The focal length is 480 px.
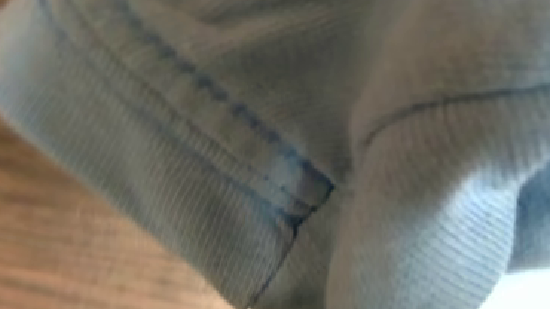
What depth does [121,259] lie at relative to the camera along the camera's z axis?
0.326 ft

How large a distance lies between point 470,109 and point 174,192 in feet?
0.161

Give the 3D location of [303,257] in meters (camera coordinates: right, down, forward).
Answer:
(0.005, 0.018, 0.086)

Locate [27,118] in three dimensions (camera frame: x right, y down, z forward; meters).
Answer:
(-0.038, -0.006, 0.080)

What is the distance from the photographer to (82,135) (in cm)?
8.1

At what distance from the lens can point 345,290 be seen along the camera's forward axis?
0.246 ft

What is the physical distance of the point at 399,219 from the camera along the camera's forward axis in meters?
0.070

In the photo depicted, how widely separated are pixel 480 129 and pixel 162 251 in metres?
0.063

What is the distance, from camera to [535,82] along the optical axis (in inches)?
2.69

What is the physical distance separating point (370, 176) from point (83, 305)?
0.067 m

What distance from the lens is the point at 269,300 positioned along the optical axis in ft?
0.298

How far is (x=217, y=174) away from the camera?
0.081 metres

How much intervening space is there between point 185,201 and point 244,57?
0.087ft

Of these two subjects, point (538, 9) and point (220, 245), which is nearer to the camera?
point (538, 9)

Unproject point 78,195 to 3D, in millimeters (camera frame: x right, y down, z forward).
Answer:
(-35, 7, 92)

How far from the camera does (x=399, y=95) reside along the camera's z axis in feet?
0.232

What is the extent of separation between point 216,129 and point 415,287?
3.9 cm

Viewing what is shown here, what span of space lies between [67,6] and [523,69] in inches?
2.66

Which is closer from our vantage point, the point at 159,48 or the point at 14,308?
the point at 159,48

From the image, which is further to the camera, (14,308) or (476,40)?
(14,308)

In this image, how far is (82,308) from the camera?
105mm
